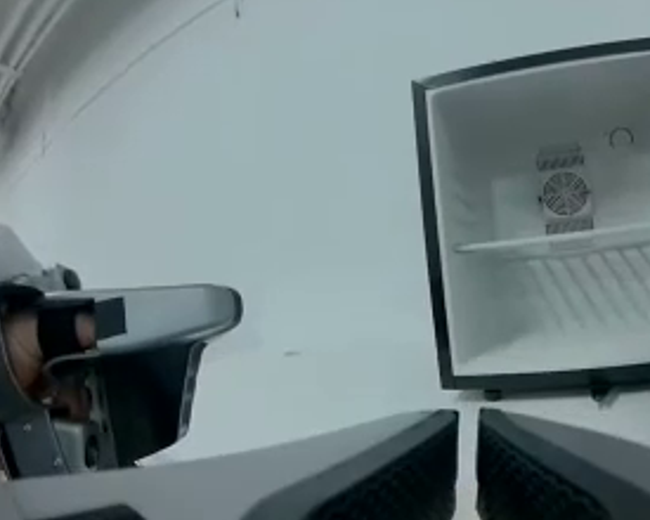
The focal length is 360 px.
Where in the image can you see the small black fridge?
(575, 242)

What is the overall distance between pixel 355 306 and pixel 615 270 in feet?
2.119

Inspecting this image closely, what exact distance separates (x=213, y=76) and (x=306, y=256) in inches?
34.57

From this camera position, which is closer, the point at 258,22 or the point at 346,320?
the point at 346,320

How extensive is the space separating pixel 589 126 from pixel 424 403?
1.855 feet

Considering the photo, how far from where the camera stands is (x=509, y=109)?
0.482m

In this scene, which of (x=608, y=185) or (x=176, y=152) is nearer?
(x=608, y=185)

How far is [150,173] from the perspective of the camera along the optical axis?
1.640m

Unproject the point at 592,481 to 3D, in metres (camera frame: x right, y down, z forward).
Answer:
(0.048, 0.046, 0.051)

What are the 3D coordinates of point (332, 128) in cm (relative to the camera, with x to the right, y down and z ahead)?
(0.7, -37.5, 102.2)

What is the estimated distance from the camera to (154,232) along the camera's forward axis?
5.176 feet

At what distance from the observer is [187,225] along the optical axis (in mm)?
1422

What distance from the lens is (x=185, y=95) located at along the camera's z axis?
59.63 inches

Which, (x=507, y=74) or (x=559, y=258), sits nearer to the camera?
(x=507, y=74)

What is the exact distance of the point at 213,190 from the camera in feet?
4.362

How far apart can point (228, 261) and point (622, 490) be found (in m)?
1.283

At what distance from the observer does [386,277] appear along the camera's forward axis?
0.908m

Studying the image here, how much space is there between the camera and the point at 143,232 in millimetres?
1647
